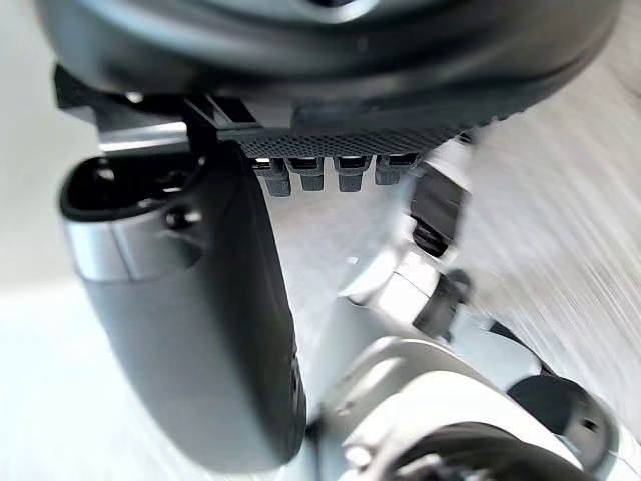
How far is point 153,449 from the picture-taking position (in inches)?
26.71

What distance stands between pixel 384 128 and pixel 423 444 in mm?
90

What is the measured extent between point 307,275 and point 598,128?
555 mm

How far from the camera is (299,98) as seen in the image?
0.173ft

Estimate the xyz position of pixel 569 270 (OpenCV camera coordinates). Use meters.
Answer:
(0.425, 0.044, 0.527)

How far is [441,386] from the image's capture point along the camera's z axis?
0.352ft

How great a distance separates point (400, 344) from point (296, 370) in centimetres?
7.4

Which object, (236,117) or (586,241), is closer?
(236,117)

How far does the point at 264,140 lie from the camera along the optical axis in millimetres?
74

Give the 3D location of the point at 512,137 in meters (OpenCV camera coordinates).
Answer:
(0.317, -0.182, 0.514)

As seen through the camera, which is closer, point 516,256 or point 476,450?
point 476,450

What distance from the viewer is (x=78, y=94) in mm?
47

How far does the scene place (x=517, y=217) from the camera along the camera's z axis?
52.9cm

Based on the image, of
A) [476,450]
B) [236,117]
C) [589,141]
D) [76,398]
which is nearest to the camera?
[236,117]

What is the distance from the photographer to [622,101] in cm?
48.6

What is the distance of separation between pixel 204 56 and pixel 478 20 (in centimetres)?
3.9

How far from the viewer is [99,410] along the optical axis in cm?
69.1

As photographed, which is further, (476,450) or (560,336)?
(560,336)

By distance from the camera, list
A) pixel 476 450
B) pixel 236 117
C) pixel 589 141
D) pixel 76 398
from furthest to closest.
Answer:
pixel 76 398 → pixel 589 141 → pixel 476 450 → pixel 236 117

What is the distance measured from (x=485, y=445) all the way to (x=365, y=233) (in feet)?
1.592

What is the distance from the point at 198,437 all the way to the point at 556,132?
2.117ft

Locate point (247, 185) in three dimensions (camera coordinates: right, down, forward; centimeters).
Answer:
(-1.6, -1.2, 6.2)

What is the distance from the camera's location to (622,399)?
53.5 centimetres
